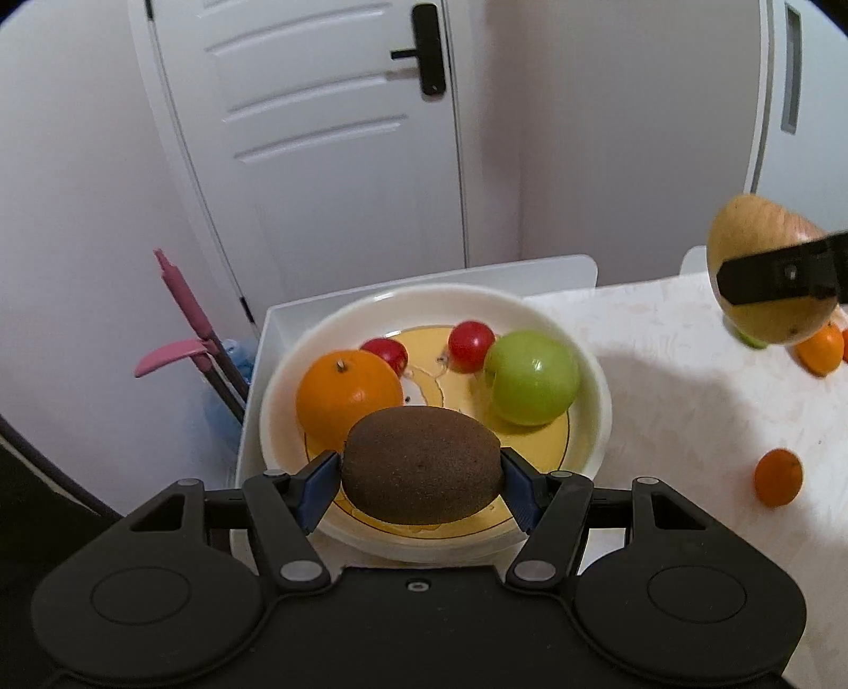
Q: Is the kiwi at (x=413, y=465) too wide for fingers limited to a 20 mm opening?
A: Yes
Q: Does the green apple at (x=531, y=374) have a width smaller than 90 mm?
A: Yes
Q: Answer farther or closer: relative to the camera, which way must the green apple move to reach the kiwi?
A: Closer
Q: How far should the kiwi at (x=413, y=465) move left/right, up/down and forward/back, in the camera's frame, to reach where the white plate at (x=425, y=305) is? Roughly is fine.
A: 6 mm right, 77 mm up, 165 mm forward
